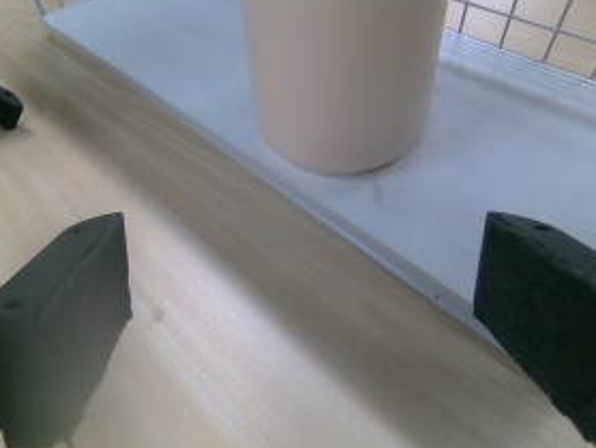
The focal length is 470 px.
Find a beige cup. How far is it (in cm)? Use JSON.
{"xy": [341, 9], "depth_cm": 15.6}
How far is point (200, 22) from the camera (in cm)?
32.3
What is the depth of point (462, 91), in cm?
24.8
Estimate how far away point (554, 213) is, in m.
0.194
